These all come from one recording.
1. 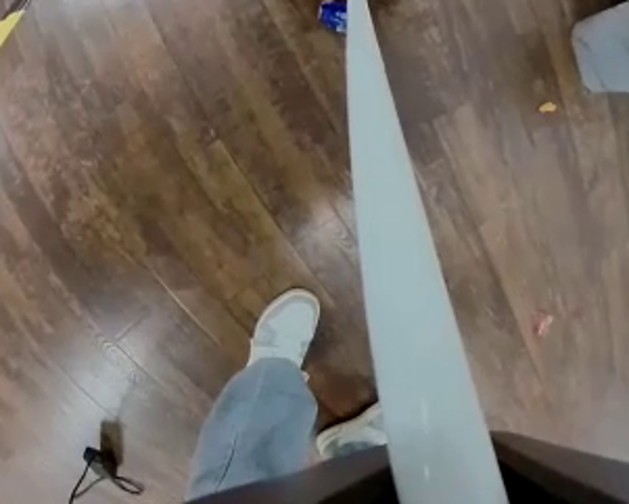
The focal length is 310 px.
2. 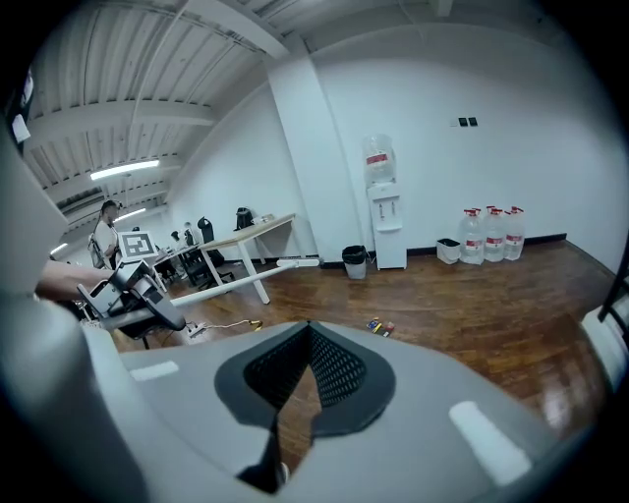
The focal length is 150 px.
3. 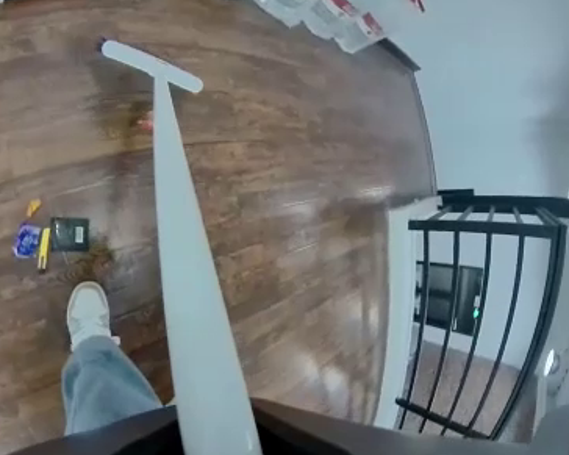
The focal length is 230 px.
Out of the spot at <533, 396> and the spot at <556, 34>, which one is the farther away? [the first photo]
spot at <533, 396>

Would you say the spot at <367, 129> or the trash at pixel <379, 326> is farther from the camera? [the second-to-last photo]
spot at <367, 129>

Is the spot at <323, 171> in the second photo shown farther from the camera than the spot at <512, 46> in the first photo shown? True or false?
true

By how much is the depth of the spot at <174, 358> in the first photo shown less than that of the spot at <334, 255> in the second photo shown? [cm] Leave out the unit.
108

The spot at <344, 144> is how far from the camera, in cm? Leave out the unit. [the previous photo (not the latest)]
140

